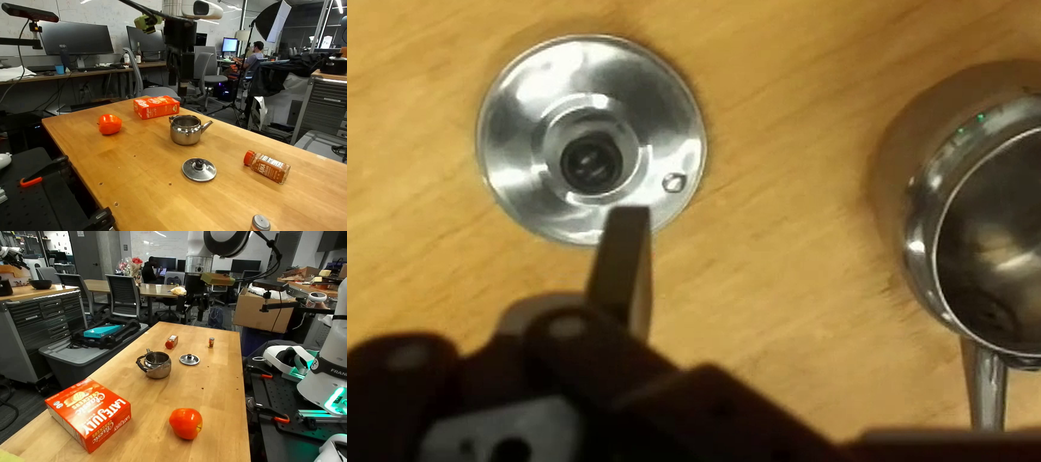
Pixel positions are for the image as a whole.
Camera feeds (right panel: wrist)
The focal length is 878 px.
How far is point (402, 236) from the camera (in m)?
0.383
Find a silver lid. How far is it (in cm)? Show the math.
Pixel: (592, 119)
Edge pixels: (480, 167), (699, 108)
Apparent size = sqrt((699 - 480)^2 + (167 - 108)^2) = 227 px
Actual size: about 9.4 cm
Distance from the camera = focal length * actual size / apparent size = 878 * 9.4 / 227 = 36.4 cm
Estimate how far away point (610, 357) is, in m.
0.108
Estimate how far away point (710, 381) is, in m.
0.095
